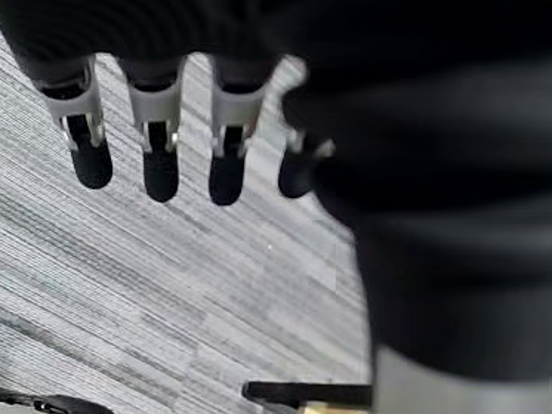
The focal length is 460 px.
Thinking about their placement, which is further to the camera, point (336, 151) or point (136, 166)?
point (136, 166)

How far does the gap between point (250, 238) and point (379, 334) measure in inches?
26.29

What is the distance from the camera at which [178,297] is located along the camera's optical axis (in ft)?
2.058

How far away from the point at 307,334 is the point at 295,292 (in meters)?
0.071

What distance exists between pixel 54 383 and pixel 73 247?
0.170 metres

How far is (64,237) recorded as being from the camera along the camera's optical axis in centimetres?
56.8

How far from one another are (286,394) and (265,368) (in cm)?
11.6

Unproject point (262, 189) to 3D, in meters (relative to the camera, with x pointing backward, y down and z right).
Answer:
(-0.776, -0.026, -0.023)

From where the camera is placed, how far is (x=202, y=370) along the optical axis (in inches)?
24.07

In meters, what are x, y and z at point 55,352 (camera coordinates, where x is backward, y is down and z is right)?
(-0.516, 0.174, -0.264)

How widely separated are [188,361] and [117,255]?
0.175 meters

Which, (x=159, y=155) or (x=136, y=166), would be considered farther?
(x=136, y=166)

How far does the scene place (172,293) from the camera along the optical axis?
2.050ft

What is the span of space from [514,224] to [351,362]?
0.763 metres

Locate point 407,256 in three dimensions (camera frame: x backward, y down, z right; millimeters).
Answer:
(-57, 6, 16)

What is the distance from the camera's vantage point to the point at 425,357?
60 mm

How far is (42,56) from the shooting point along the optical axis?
9.6 centimetres

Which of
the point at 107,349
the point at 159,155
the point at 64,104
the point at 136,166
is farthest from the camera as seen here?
the point at 136,166

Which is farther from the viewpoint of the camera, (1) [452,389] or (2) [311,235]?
(2) [311,235]

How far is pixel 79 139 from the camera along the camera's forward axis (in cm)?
16.6

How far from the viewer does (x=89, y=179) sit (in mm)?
193

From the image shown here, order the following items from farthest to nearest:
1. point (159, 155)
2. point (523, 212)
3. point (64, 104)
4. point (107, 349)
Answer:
1. point (107, 349)
2. point (159, 155)
3. point (64, 104)
4. point (523, 212)

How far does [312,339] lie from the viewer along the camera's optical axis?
2.405 feet
